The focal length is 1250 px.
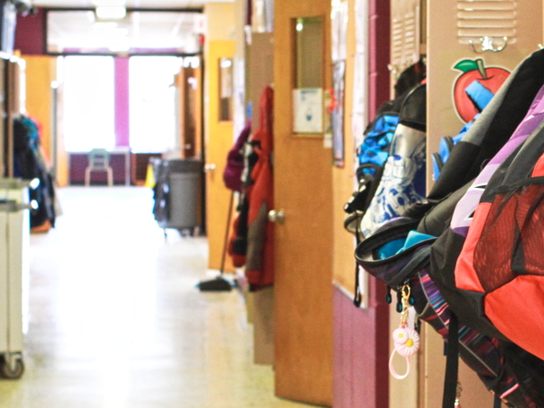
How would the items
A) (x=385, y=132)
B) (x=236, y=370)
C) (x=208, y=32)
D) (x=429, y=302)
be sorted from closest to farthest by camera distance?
1. (x=429, y=302)
2. (x=385, y=132)
3. (x=236, y=370)
4. (x=208, y=32)

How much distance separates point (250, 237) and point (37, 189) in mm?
5013

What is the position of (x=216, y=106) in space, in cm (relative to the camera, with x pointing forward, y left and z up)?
(1275, 54, 97)

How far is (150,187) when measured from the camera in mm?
23380

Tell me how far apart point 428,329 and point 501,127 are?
1.03 meters

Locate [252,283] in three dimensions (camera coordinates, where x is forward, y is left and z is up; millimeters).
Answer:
(6524, 98, -412)

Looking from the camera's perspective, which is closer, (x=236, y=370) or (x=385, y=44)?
(x=385, y=44)

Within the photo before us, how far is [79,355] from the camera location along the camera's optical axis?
7782 millimetres

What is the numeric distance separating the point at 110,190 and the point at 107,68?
287 cm

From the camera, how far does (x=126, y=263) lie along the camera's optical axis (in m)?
12.6

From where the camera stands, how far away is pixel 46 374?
7221mm

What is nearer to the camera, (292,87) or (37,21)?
(292,87)

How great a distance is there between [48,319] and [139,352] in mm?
1453

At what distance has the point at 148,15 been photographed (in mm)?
17407

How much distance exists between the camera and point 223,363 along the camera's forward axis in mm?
7493

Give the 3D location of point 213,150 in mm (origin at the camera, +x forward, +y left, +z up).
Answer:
(12418, 565, 519)

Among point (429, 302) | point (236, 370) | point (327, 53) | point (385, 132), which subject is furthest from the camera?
point (236, 370)

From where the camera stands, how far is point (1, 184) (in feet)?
24.0

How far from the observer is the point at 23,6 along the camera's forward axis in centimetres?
1018

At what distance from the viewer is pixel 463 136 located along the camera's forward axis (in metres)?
2.38

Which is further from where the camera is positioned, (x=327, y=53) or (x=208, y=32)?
(x=208, y=32)

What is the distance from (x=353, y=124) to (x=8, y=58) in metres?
5.00

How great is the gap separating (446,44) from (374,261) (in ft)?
1.97
